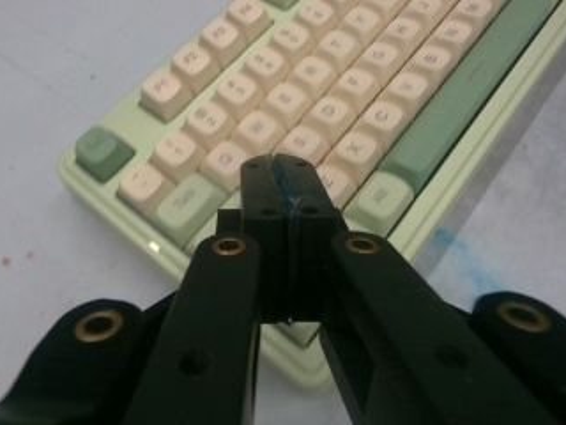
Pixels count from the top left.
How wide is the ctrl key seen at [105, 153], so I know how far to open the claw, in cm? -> Approximately 2cm.
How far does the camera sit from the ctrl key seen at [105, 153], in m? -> Approximately 0.15m.
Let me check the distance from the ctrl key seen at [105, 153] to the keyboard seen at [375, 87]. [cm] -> Approximately 12cm.
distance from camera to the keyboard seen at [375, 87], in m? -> Approximately 0.16m.
